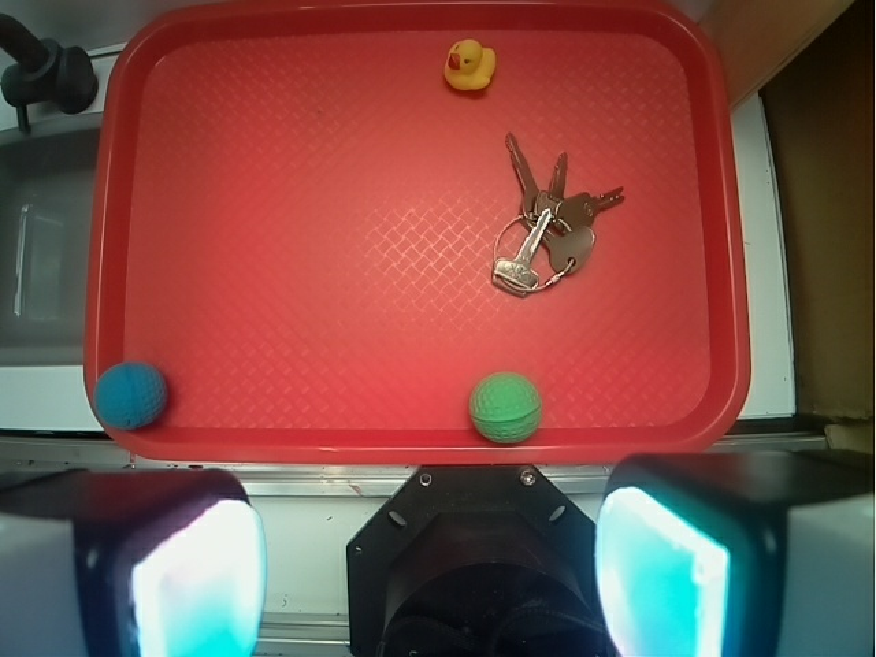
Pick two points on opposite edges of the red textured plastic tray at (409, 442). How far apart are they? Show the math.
Real size ~ 41.5 cm
Opposite edges: (93, 232), (739, 232)
Size in pixels = 739 - 93 = 646 px
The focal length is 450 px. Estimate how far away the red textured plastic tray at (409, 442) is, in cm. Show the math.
Distance = focal length * real size / size in pixels = 450 * 41.5 / 646 = 28.9 cm
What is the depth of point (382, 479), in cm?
28.6
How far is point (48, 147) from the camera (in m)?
0.316
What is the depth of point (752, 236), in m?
0.290
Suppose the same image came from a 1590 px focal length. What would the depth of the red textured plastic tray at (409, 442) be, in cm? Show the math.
Distance = focal length * real size / size in pixels = 1590 * 41.5 / 646 = 102.1 cm
